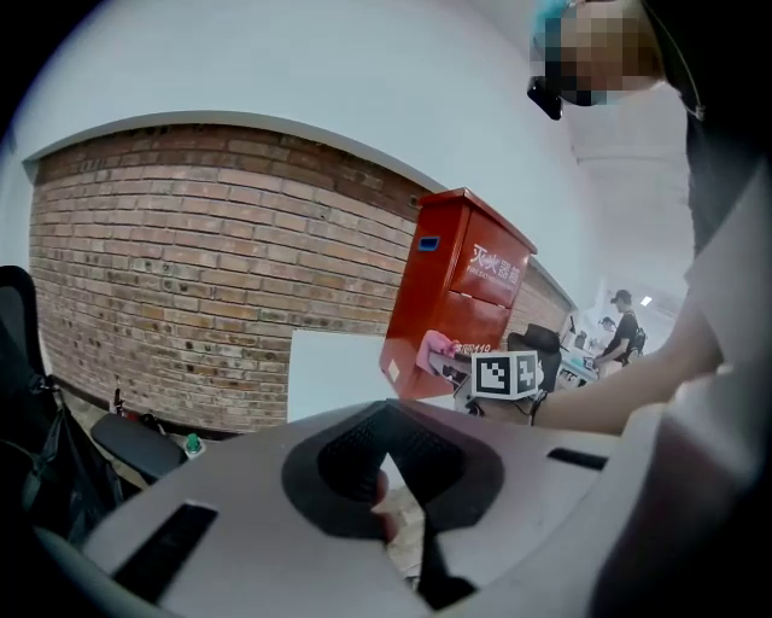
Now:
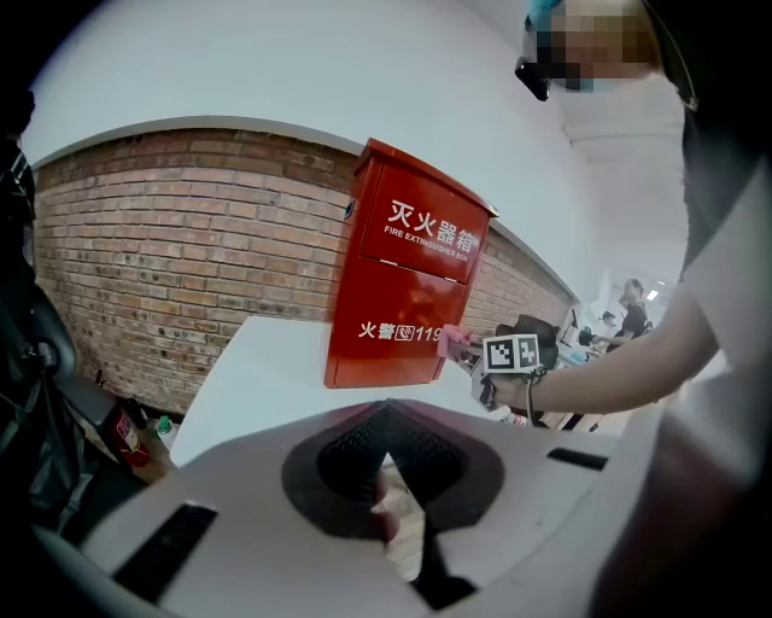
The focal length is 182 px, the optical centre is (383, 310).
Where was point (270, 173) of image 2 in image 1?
[321, 186]
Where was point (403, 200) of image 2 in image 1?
[481, 244]
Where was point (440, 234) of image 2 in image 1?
[500, 271]
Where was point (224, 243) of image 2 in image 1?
[270, 255]
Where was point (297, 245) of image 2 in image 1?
[346, 261]
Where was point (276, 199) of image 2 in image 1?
[327, 214]
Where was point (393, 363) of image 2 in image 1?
hidden
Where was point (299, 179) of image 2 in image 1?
[350, 195]
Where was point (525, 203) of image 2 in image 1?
[539, 224]
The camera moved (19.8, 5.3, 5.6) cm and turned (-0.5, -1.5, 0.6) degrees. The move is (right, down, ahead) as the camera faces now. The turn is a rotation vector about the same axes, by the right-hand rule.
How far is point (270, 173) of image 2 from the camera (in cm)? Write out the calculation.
Same point in image 1: (321, 186)
Lens distortion: too large to triangulate
Depth: about 50.7 cm
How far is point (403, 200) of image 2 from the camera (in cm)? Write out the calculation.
Same point in image 1: (481, 244)
Lens distortion: too large to triangulate
Depth: about 32.1 cm
